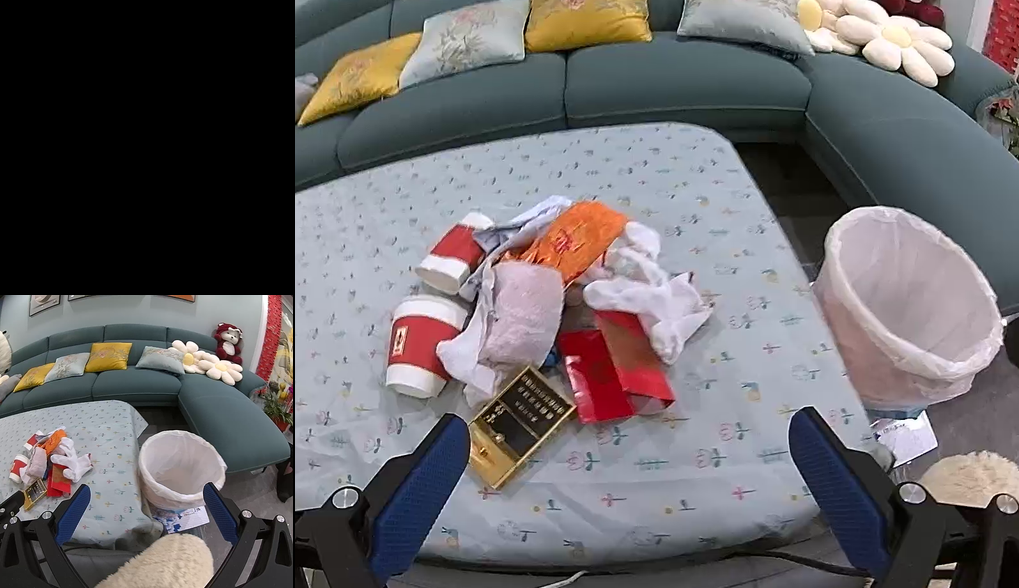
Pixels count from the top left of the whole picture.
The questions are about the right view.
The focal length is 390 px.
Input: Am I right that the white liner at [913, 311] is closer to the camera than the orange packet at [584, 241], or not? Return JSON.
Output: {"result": false}
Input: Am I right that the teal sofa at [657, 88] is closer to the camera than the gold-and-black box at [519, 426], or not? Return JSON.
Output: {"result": false}
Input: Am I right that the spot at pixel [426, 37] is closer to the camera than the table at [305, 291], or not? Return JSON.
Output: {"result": false}
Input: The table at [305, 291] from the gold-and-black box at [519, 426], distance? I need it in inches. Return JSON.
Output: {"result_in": 15.2}
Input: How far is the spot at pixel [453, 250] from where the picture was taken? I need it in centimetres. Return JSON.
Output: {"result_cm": 36.5}
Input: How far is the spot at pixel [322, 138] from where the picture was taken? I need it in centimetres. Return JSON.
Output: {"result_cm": 80.7}
